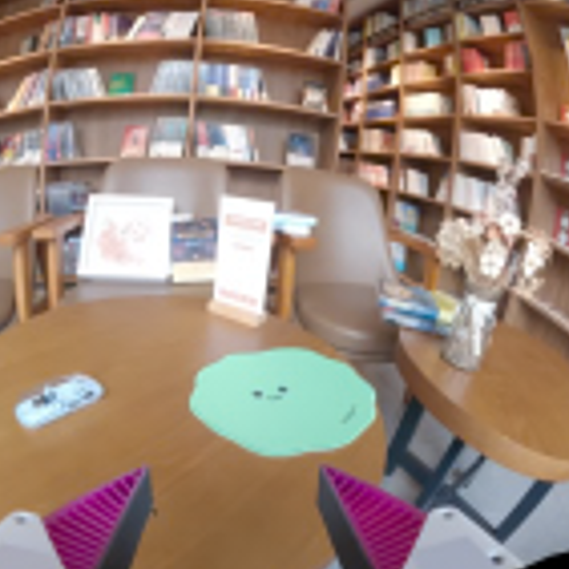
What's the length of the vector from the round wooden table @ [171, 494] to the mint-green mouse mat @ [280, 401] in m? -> 0.192 m
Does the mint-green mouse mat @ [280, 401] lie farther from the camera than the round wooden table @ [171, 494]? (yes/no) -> Yes
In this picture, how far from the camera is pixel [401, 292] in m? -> 0.809 m
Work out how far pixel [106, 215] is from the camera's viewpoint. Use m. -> 1.050 m
